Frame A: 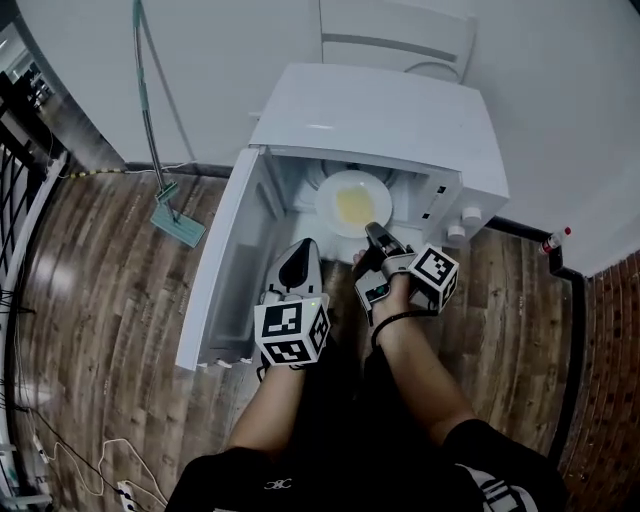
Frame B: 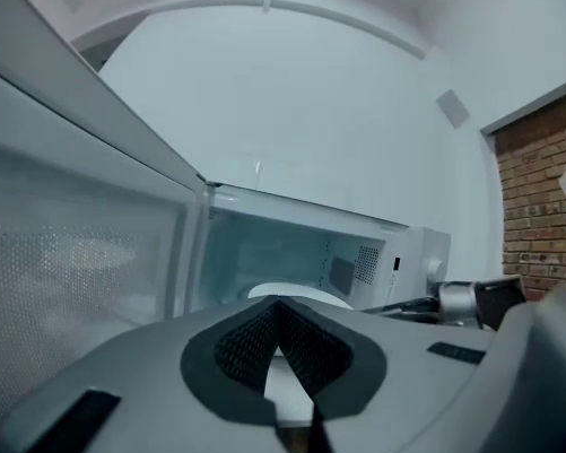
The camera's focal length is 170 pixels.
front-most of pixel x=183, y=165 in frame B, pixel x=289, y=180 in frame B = pixel x=183, y=165 in frame B
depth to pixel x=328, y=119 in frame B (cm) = 61
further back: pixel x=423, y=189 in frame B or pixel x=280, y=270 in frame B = pixel x=423, y=189 in frame B
